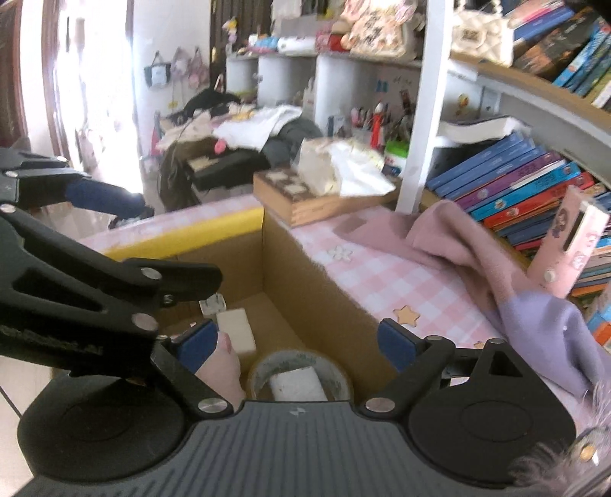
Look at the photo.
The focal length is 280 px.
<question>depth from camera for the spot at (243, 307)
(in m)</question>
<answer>0.327 m</answer>
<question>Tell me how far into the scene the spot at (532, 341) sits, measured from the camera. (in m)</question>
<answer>0.242 m</answer>
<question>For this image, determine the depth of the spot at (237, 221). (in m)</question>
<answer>0.270 m</answer>
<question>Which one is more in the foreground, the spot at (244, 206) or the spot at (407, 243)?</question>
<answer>The spot at (407, 243)</answer>
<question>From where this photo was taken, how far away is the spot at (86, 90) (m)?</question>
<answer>1.768 m</answer>
